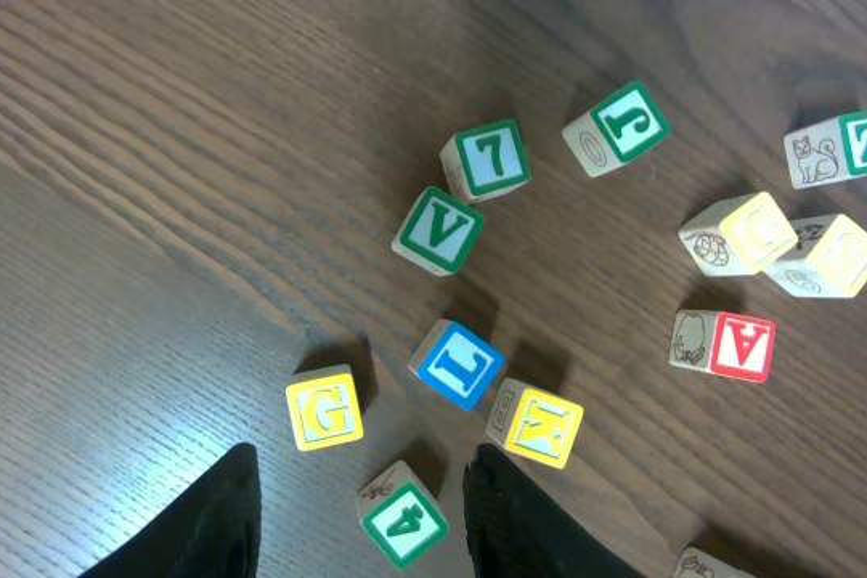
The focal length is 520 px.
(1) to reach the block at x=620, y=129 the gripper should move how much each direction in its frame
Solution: Right 5 inches; up 1 inch; forward 7 inches.
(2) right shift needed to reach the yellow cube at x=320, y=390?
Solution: No.
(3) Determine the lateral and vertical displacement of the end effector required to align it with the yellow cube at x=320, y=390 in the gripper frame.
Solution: Shift 1 inch left and 3 inches down.
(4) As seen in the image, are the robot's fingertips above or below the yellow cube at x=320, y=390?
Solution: In the image, the robot's fingertips are below the yellow cube at x=320, y=390.
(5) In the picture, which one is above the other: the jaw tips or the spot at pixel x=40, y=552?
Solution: The jaw tips appear above the spot at pixel x=40, y=552 in the picture.
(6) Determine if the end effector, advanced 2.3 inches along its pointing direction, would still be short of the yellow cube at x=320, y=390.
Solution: Yes.
